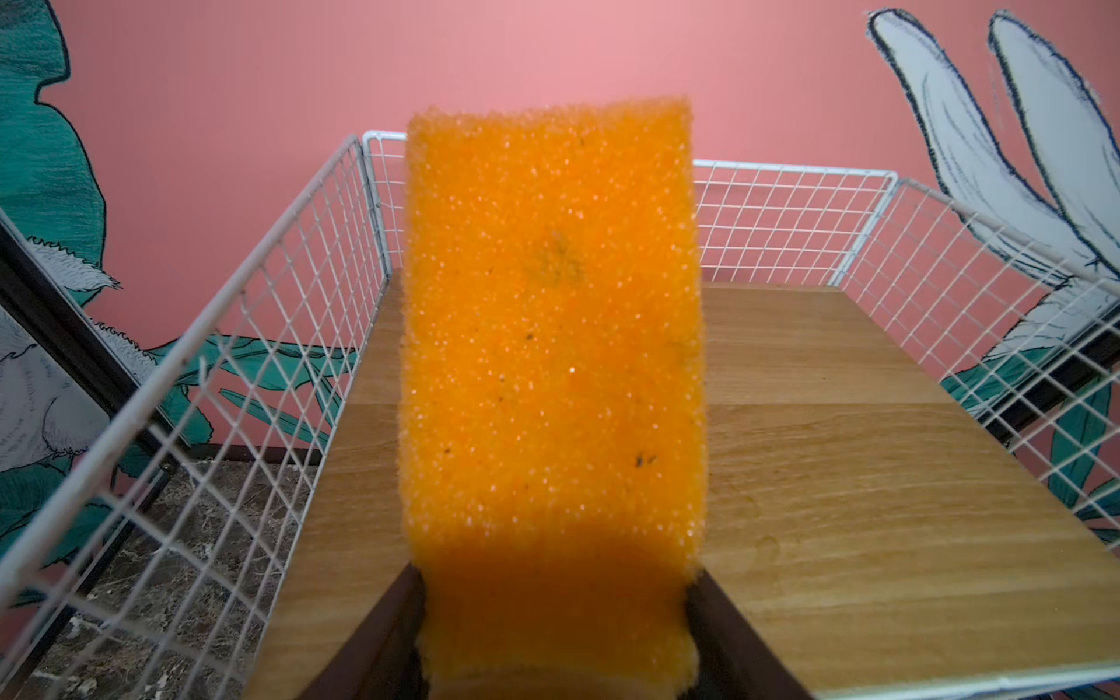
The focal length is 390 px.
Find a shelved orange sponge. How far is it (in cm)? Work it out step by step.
Position in the image: (554, 458)
Opposite edges: (400, 405), (702, 397)
Apparent span = sqrt((702 - 400)**2 + (405 - 397)**2) = 302 px
True span ~ 6.3 cm
Distance from the camera = focal length * true span / apparent span = 390 * 6.3 / 302 = 8.1 cm
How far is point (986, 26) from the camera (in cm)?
31.0
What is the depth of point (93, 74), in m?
0.315
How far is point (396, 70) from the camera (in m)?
0.322
